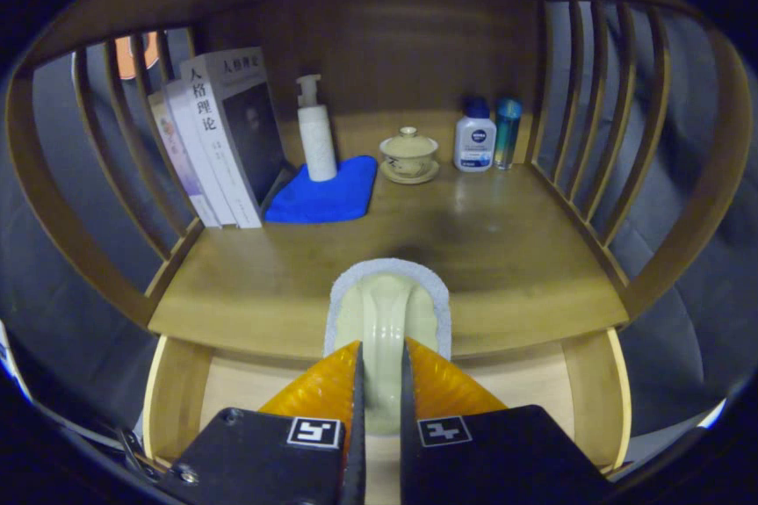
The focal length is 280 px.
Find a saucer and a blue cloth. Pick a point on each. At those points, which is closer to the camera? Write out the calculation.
Saucer: at (426, 176), depth ≈ 40.2 cm
Blue cloth: at (332, 201), depth ≈ 36.0 cm
Compare the depths: 36.0 < 40.2
Answer: blue cloth
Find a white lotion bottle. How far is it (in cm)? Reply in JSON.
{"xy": [472, 126], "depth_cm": 37.6}
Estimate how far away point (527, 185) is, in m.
0.398
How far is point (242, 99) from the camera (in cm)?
28.5
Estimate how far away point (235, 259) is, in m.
0.307
